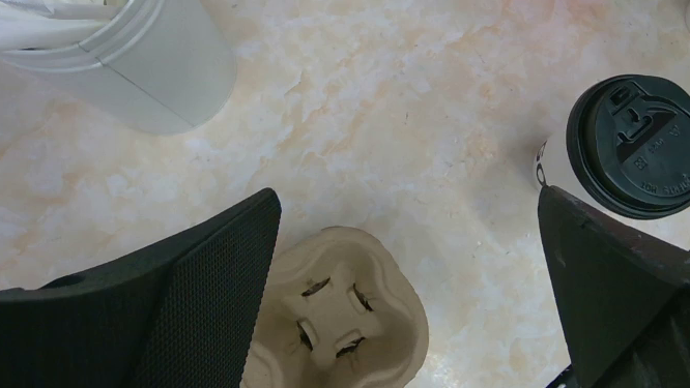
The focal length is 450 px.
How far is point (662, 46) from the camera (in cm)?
41.4
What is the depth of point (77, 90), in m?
0.254
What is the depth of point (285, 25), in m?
0.386
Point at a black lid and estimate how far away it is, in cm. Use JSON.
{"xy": [640, 140], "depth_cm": 26.2}
